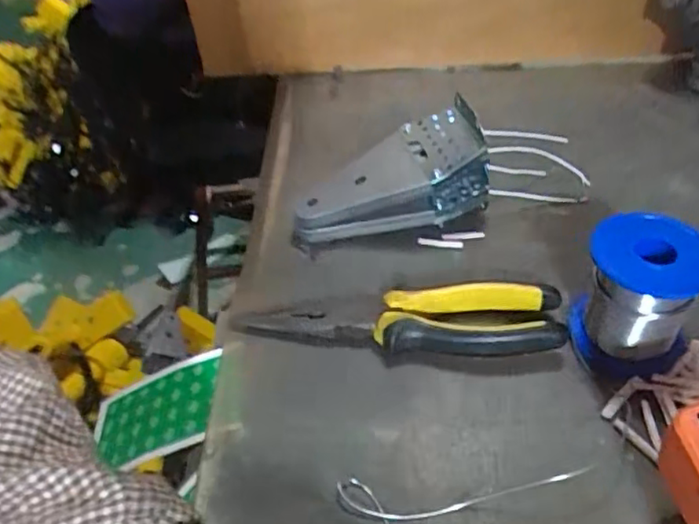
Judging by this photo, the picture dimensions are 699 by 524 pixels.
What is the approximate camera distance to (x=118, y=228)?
2.02 m

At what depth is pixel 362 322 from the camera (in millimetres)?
340

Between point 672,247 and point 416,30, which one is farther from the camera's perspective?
point 416,30

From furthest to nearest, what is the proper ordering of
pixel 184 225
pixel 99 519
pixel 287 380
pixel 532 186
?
pixel 184 225, pixel 532 186, pixel 287 380, pixel 99 519

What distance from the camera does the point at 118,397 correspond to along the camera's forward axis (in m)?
0.38

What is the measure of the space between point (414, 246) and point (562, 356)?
5.07 inches

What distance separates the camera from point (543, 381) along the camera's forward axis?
316 millimetres

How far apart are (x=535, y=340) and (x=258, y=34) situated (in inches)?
20.22

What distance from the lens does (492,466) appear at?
0.28 meters

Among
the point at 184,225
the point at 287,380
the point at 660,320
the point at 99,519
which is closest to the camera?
the point at 99,519

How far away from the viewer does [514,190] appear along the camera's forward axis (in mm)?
426

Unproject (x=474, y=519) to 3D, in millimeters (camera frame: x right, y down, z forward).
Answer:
(56, 116, 266)

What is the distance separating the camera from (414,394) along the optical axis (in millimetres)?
319

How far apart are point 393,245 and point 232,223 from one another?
171.2cm

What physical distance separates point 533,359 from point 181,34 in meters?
0.85

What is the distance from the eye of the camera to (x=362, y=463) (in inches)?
11.42

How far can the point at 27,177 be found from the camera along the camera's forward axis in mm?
2005

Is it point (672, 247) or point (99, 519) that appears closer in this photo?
point (99, 519)

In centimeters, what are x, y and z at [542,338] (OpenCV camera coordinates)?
(10.4, 4.2, 31.7)

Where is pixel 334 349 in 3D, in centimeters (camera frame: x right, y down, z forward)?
(-0.8, 5.0, 34.2)

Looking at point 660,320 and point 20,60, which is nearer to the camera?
point 660,320

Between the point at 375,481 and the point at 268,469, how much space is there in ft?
0.17

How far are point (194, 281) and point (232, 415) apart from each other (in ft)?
4.30
